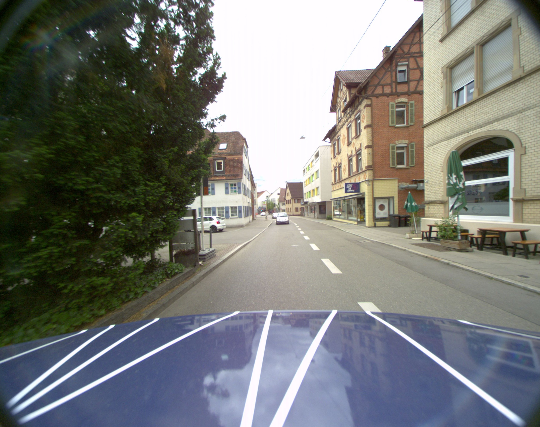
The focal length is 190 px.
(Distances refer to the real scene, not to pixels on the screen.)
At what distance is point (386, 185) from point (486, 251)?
9807 millimetres

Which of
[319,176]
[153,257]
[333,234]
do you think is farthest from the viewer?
[319,176]

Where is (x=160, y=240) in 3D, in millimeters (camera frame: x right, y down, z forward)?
(-1843, 412, 3166)

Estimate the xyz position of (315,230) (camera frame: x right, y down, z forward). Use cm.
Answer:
(407, 131, 1730)

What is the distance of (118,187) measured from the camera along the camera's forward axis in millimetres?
2269

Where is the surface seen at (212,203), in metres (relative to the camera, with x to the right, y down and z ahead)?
(-6.65, -1.40, 21.60)

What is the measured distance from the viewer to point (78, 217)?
2.12m

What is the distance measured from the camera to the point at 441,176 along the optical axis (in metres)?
8.66

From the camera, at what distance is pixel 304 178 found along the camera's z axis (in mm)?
49191

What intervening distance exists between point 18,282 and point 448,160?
12407 mm

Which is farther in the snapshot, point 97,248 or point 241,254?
point 241,254

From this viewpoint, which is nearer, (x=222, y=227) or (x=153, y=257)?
(x=153, y=257)

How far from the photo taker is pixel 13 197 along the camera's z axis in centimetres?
149

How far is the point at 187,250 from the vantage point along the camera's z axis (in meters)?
5.16

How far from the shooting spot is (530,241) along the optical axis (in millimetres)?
5745

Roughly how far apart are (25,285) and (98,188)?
3.58 feet

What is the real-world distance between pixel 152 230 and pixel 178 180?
1100mm

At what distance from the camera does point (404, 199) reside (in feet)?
49.8

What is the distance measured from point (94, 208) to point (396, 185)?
17.8 meters

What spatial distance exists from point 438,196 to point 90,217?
11.9m

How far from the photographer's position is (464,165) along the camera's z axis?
25.0 feet

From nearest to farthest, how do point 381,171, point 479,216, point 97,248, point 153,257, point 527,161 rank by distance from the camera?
point 97,248
point 153,257
point 527,161
point 479,216
point 381,171

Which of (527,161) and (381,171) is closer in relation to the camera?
(527,161)
